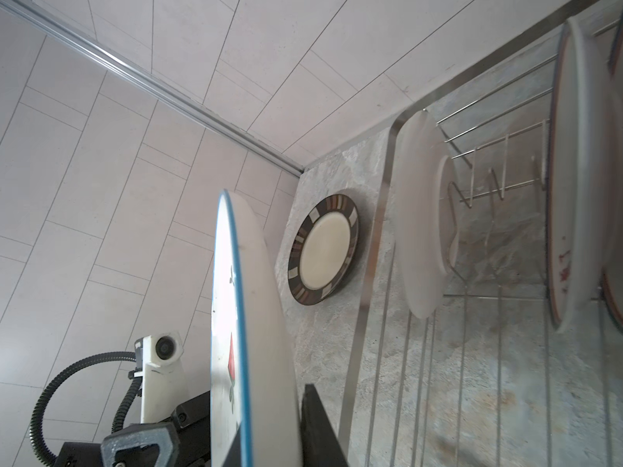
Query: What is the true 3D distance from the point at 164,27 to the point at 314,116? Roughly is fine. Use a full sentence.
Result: The direct distance between the point at 164,27 and the point at 314,116 works out to 34 centimeters.
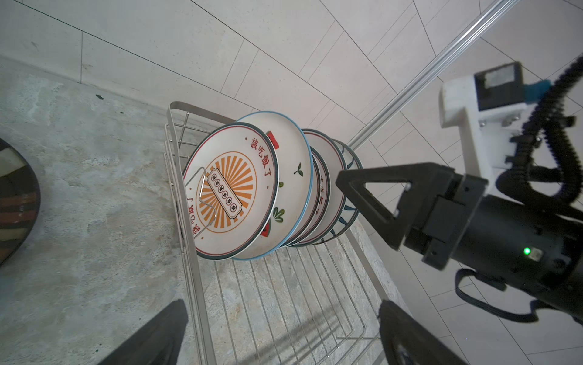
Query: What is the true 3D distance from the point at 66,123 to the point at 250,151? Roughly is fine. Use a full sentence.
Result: The direct distance between the point at 66,123 and the point at 250,151 works out to 28 centimeters.
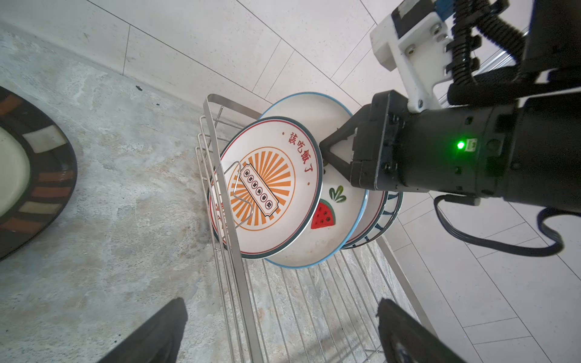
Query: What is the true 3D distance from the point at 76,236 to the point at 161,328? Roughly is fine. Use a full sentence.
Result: The direct distance between the point at 76,236 and the point at 161,328 works out to 22 centimeters.
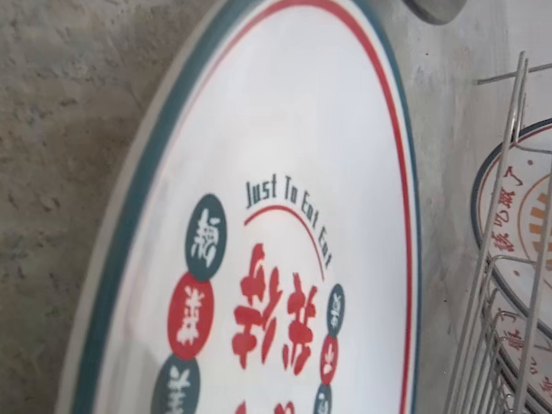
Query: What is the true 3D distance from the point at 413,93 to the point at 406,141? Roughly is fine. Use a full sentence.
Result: The direct distance between the point at 413,93 and the point at 406,141 works out to 8 centimeters.
